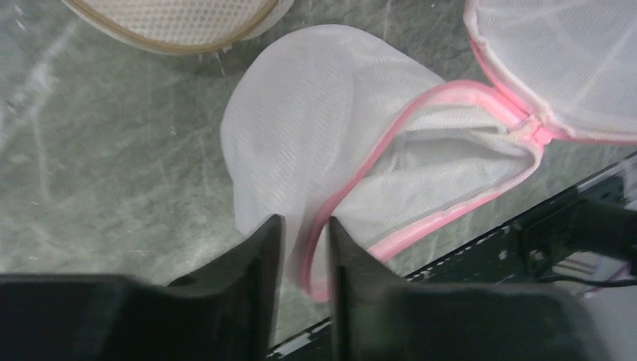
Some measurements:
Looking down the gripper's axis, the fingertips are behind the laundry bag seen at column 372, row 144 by 5.4 cm.
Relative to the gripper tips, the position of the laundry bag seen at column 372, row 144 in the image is higher.
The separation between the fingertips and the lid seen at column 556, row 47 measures 17.4 cm.
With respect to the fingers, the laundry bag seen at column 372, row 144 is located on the right.
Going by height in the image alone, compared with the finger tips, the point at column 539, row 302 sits lower.
